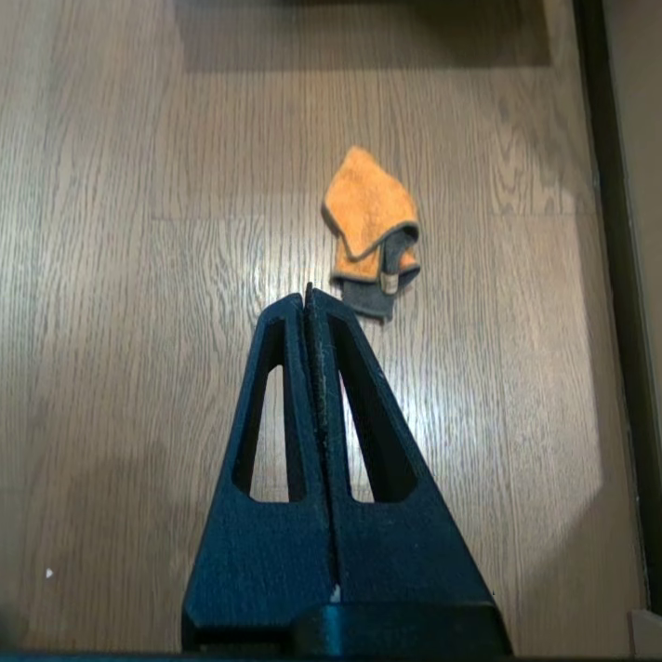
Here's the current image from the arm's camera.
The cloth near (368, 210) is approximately 3.3 inches in width.
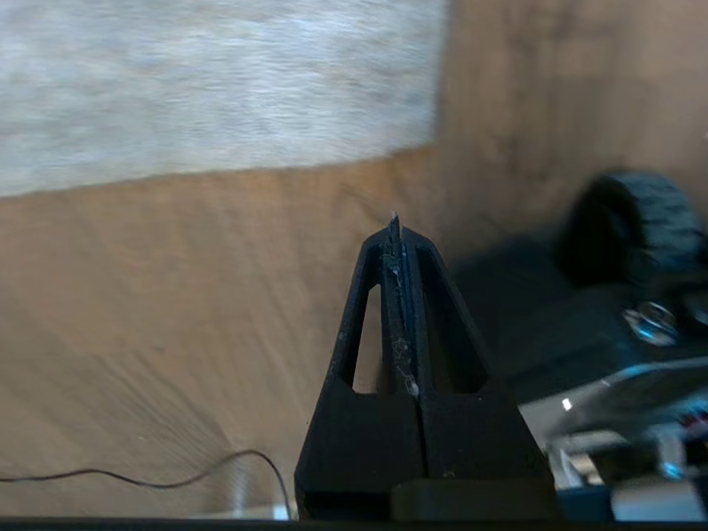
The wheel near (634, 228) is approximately 5.6 inches in width.
